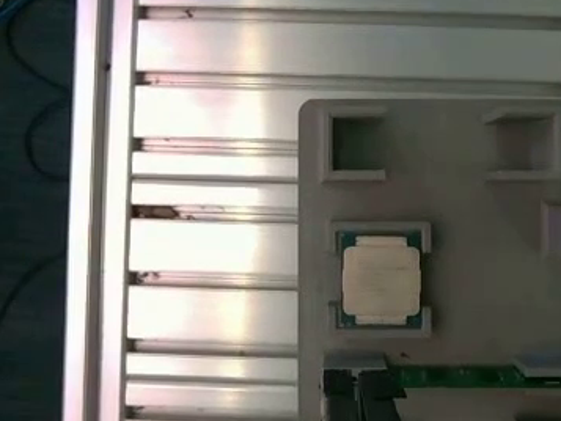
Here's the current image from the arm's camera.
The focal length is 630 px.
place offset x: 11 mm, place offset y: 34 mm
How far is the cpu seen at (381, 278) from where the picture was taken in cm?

about 34.7 centimeters

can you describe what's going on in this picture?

a grey tray with raised holders sits on a slotted metal surface, and a square chip with a silvery lid rests in one of the holders. part of a green board and some dark gripper tips show near the bottom. on the left, past the metal edge, it's dark with a few cables.

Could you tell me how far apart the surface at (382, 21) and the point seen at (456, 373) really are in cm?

about 20.9 centimeters

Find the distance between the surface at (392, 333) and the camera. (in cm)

about 35.1 centimeters

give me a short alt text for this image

a computer chip sitting in a grey holder on a slotted metal table.

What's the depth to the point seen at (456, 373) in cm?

about 35.6 centimeters

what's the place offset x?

11 mm

